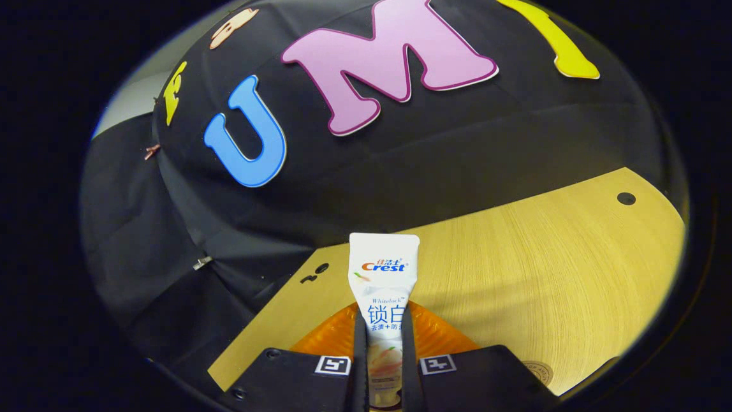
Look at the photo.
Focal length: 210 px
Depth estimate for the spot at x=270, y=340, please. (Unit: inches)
About 14.3 in.

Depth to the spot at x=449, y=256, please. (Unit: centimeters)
Depth: 37.2 cm.

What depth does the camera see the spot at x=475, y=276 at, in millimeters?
289 mm or so.

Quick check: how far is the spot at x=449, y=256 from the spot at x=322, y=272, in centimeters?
Looks like 38.0 cm.

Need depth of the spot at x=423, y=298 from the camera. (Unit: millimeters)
That's 308 mm.

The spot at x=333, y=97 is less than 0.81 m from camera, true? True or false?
True.

